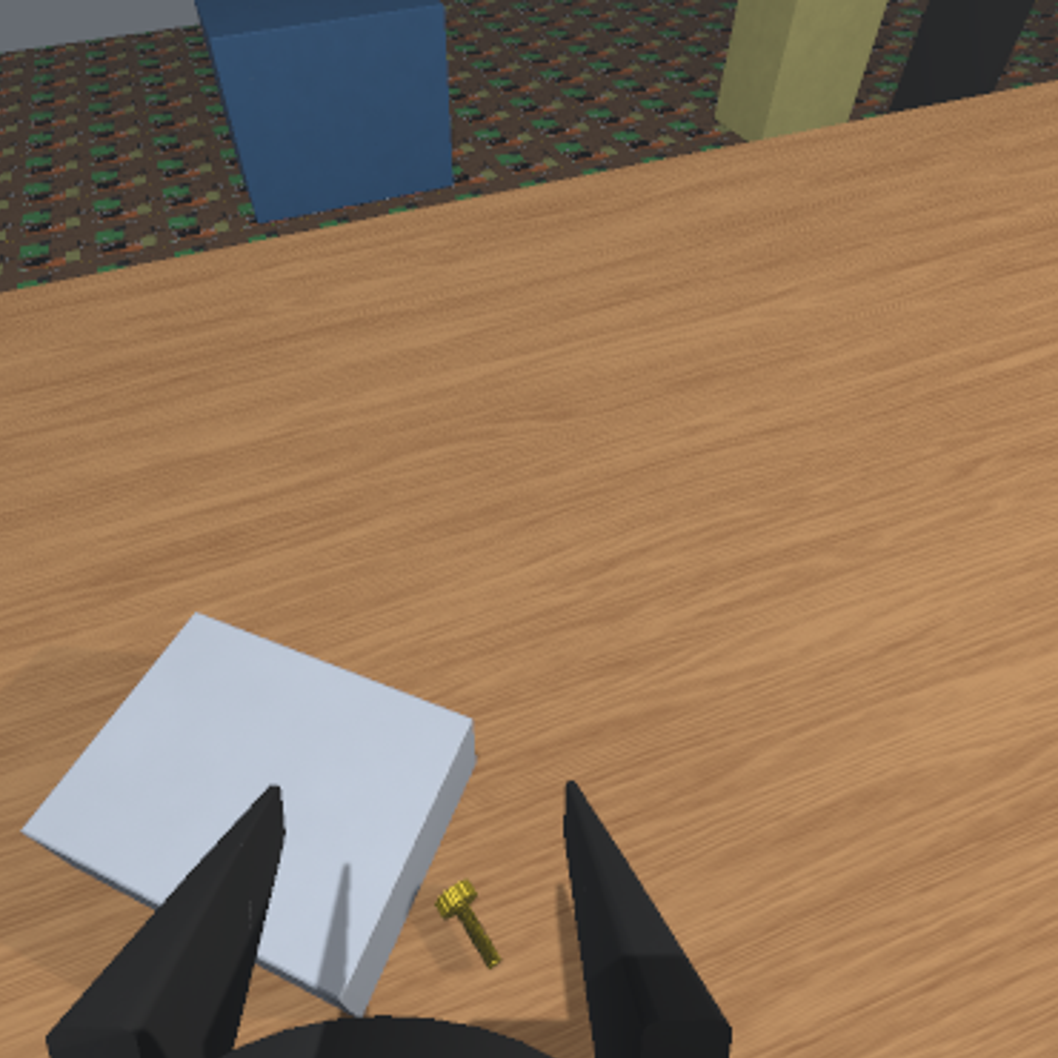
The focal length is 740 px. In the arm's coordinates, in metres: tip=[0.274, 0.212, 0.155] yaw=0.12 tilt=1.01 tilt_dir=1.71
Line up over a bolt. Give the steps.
Bolt: at (467, 919)
Going straight down, the gripper lands at: (452, 930)
Error right in the picture ≈ 0.005 m
Error up in the picture ≈ 0.001 m
Picture right, in the arm's axes = (cos(yaw), sin(yaw)) = (cos(0.12), sin(0.12)) = (0.993, 0.120)
Picture up, in the arm's axes = (-sin(yaw), cos(yaw)) = (-0.120, 0.993)
Move = error right × picture right + error up × picture up = 0.005 × (0.993, 0.120) + 0.001 × (-0.120, 0.993) = (0.005, 0.002) m
Goal = tip + move = (0.274, 0.212) + (0.005, 0.002) = (0.279, 0.214) m
Distance to move = √(0.005² + 0.002²) = 0.005 m
Already lined up (within 0.02 m)? 0.005 < 0.02, so yes
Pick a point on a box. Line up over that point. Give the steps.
Box: at (221, 753)
Going straight down, the gripper lands at: (452, 930)
Error right in the picture ≈ -0.079 m
Error up in the picture ≈ 0.050 m
Picture right, in the arm's axes = (cos(yaw), sin(yaw)) = (cos(0.12), sin(0.12)) = (0.993, 0.120)
Picture up, in the arm's axes = (-sin(yaw), cos(yaw)) = (-0.120, 0.993)
Move = error right × picture right + error up × picture up = -0.079 × (0.993, 0.120) + 0.050 × (-0.120, 0.993) = (-0.084, 0.040) m
Goal = tip + move = (0.274, 0.212) + (-0.084, 0.040) = (0.190, 0.252) m
Distance to move = √((-0.084)² + 0.040²) = 0.093 m
Already lined up (within 0.02 m)? 0.093 ≥ 0.02, so no
